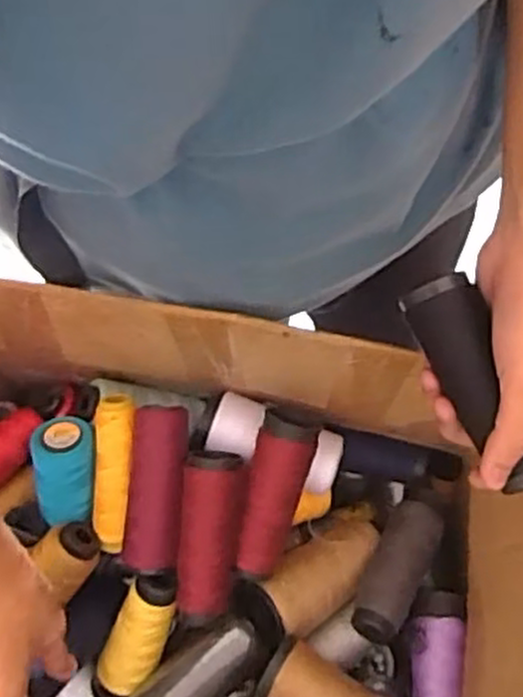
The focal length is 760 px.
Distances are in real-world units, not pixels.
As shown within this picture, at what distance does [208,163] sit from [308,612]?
0.362 metres

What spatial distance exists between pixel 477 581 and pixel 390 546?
2.71 inches

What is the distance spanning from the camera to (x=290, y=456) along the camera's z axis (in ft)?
1.827

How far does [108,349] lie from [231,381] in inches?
3.78

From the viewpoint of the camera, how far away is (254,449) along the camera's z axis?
56.5 centimetres

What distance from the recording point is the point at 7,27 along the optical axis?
0.219 metres

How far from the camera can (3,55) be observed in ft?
0.742

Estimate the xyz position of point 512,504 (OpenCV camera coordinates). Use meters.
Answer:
(0.170, 0.104, 0.515)

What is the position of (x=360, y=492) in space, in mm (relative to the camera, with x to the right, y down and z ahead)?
(90, 127, 694)

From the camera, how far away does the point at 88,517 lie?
598mm

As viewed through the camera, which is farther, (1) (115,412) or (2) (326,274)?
(1) (115,412)

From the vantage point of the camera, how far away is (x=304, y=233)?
415mm

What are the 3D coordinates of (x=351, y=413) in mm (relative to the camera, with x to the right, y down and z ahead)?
(71, 49, 600)

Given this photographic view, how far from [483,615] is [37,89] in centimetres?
46.4

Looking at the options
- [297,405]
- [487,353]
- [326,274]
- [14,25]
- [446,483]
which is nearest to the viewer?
[14,25]

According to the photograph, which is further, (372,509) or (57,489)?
(372,509)

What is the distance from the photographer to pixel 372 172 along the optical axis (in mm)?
381

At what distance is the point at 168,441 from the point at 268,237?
0.208m

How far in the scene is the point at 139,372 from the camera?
0.621 m

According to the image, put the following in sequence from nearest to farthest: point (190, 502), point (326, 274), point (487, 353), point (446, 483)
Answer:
point (487, 353), point (326, 274), point (190, 502), point (446, 483)

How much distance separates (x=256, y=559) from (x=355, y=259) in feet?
0.771

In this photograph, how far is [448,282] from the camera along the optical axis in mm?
392

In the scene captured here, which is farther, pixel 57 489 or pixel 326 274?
pixel 57 489
